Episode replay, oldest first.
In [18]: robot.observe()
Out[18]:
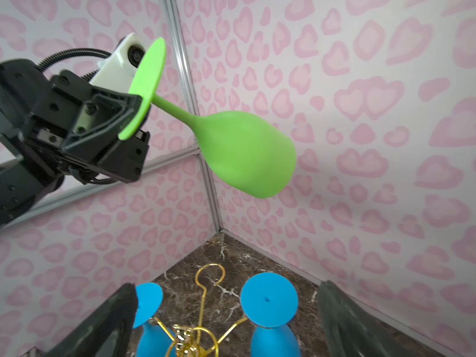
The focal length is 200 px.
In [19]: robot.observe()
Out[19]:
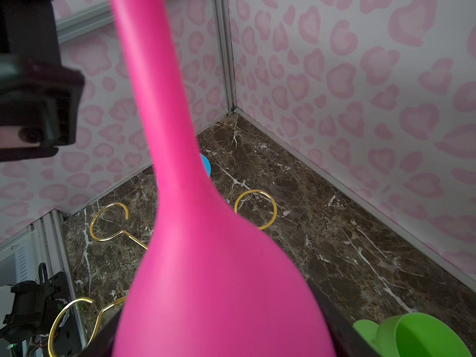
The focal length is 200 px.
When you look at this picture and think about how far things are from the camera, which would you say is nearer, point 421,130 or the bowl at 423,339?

the bowl at 423,339

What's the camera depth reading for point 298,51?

~495 mm

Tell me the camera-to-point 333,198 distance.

~570 mm

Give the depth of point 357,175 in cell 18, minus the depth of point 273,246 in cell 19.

410 mm

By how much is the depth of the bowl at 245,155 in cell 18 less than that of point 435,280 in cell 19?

257 mm

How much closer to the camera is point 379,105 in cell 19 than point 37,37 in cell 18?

75 mm

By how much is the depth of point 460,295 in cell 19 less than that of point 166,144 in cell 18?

346 mm

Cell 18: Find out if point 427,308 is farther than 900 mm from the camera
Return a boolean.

false

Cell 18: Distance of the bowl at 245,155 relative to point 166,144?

~664 mm

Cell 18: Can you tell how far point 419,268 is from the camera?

~457 mm

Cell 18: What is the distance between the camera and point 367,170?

~467 mm

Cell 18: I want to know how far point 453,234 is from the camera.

~400 mm

